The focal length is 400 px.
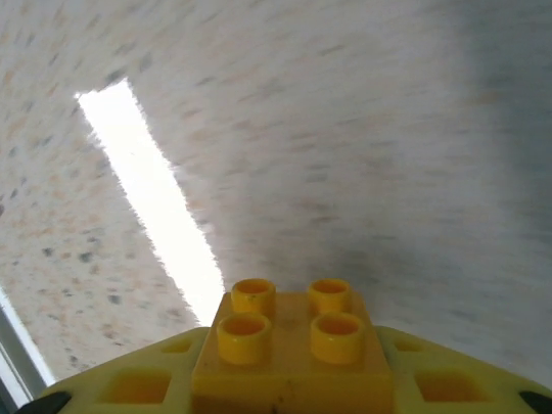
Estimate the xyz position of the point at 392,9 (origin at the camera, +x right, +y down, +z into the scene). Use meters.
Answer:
(0.032, -0.055, 0.109)

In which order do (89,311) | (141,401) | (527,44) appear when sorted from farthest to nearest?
(89,311) > (527,44) > (141,401)

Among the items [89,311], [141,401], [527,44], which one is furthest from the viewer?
[89,311]

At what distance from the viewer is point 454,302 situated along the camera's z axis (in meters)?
0.121

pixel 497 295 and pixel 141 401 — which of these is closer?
pixel 141 401

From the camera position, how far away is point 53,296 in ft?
0.440

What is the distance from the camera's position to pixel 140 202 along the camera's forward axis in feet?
0.412

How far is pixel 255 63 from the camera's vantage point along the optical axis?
0.377ft

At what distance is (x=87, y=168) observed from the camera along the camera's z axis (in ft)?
0.411

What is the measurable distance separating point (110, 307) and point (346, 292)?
8.7cm

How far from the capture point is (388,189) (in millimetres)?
117

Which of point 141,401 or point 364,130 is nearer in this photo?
point 141,401

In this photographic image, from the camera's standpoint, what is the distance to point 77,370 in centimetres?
13.8

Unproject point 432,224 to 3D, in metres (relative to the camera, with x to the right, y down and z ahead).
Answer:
(0.047, 0.005, 0.118)

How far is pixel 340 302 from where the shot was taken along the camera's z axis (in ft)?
0.267

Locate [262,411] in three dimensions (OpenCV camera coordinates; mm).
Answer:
(-2, 32, 62)

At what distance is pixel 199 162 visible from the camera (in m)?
0.121

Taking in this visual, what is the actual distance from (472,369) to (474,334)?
0.063 meters

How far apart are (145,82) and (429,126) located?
84 mm

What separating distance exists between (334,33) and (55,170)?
95mm

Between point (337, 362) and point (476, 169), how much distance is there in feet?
0.255

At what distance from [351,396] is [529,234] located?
0.086 meters
